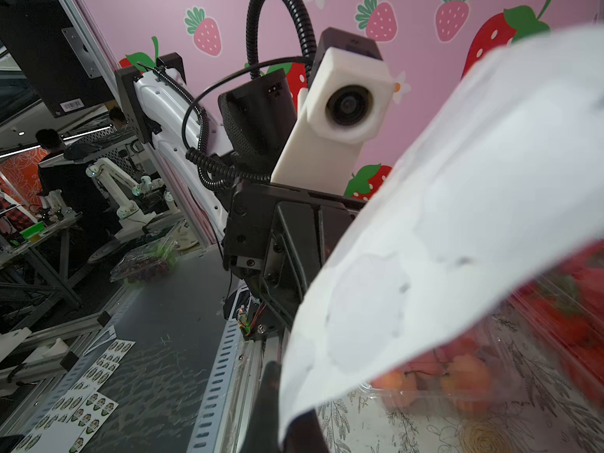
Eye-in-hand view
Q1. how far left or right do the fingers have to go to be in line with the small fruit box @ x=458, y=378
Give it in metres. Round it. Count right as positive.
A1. 0.16

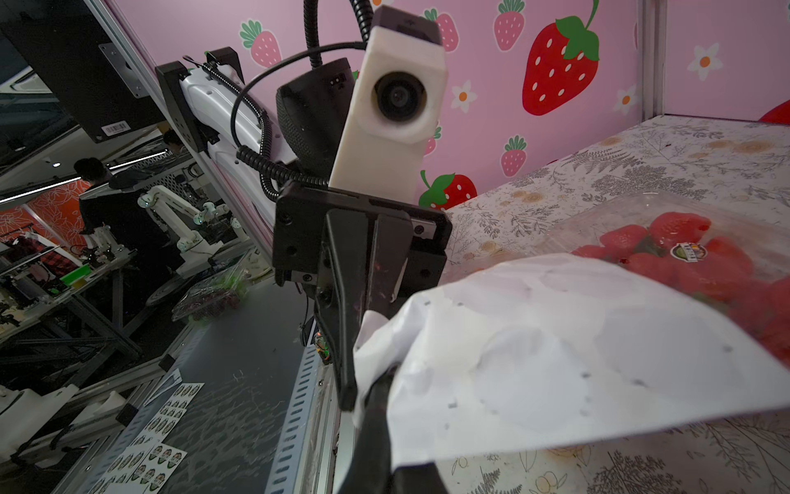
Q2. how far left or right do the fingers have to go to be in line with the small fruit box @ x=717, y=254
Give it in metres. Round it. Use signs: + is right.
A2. 0.28

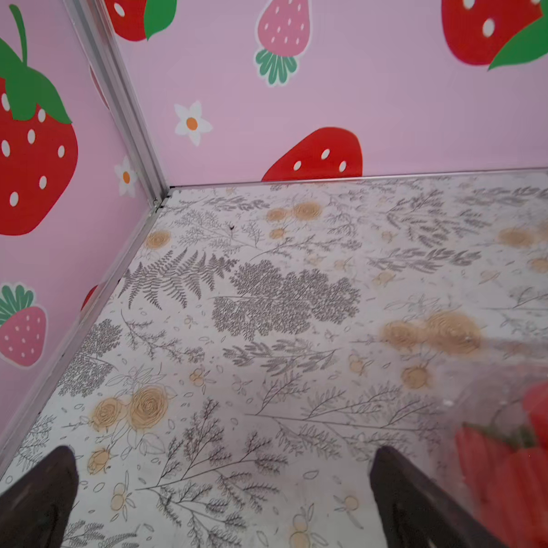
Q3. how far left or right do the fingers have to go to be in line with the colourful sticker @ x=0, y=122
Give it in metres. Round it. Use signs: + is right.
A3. -0.24

